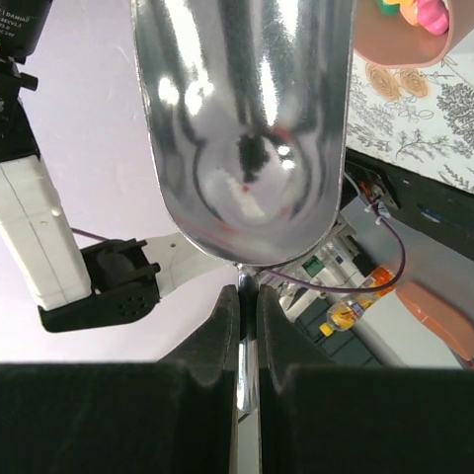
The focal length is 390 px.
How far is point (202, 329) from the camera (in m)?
0.098
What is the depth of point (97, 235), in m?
0.811
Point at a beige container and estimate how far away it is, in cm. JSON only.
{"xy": [387, 41], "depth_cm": 22.5}
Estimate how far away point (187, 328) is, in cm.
102.6
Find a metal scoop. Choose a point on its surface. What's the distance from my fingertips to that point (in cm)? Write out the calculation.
Where the fingertips would meet: pixel (251, 291), depth ≈ 14.9 cm
Metal scoop: pixel (245, 78), depth ≈ 10.4 cm
Forward = object depth − fingertip depth = 10.4 − 14.9 = -4.5 cm
Right of the fingertips ≈ -0.1 cm
Down from the fingertips ≈ -6.3 cm
Distance = √(forward² + right² + down²) = √((-4.5)² + (-0.1)² + (-6.3)²) = 7.7 cm
